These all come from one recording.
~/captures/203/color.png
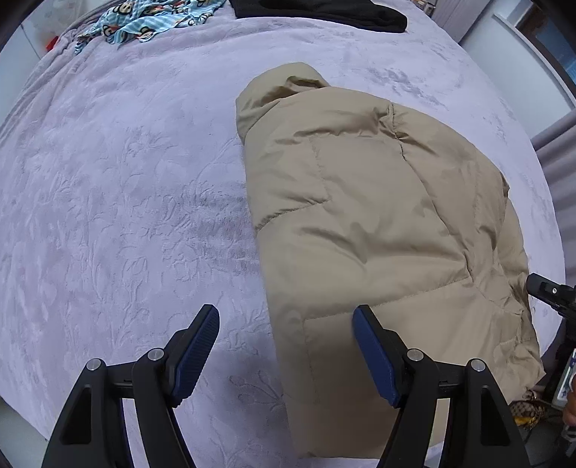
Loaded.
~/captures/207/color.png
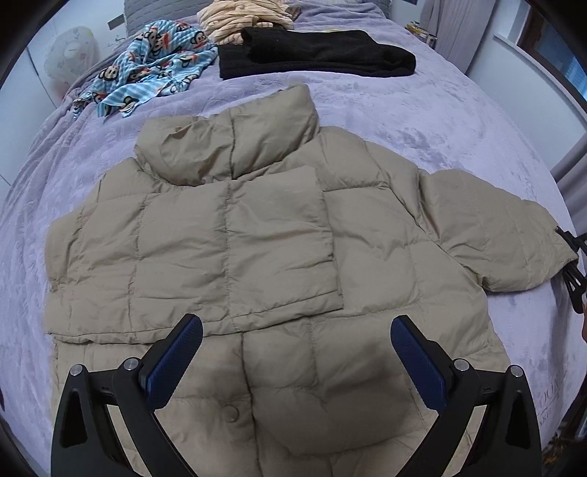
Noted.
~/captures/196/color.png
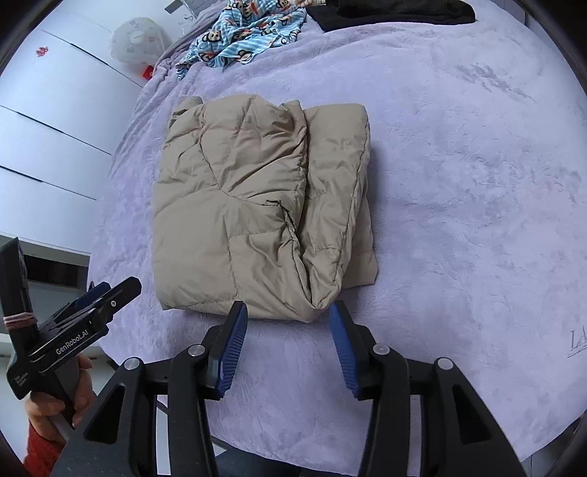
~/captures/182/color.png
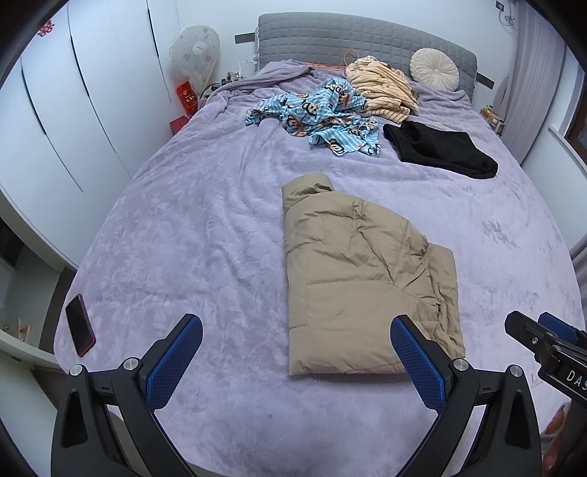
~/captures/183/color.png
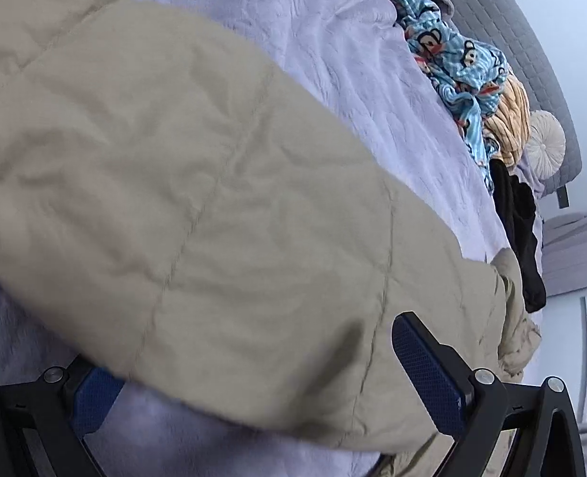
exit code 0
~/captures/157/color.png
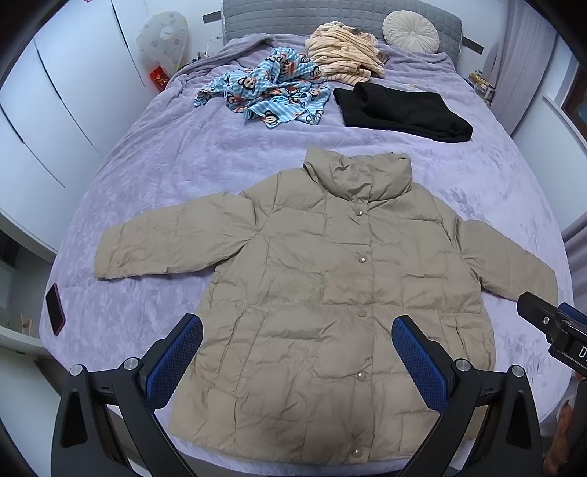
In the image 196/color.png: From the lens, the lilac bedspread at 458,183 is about 212 mm away.
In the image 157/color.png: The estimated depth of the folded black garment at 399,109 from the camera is 569 mm.
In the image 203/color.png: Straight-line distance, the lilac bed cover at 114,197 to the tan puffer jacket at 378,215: 290 mm.
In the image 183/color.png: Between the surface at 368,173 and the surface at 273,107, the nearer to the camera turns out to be the surface at 273,107.
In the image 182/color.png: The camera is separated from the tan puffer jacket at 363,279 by 309 mm.
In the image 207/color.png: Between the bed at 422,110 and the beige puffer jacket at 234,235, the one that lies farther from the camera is the bed.
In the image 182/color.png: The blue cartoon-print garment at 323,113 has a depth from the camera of 658 mm.
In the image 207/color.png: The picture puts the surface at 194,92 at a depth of 315 mm.
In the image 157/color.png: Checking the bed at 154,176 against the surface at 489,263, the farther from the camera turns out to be the bed at 154,176.
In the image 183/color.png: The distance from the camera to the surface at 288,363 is 101 mm.
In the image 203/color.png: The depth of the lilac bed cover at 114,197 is 227 mm.
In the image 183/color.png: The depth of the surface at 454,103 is 397 mm.
